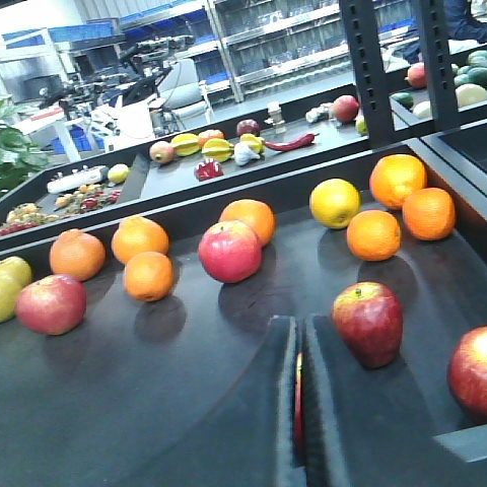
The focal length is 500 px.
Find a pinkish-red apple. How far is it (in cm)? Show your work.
Location: (366, 309)
Opposite edges: (348, 286), (395, 357)
Size in pixels = √((395 − 348)² + (357 − 286)²) = 85 px
Actual size ≈ 8.4 cm
Depth = focal length × actual size ÷ size in pixels = 500 × 8.4 ÷ 85 = 49.4 cm
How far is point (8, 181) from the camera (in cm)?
246.3
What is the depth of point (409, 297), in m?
0.616
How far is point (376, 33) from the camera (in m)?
0.917
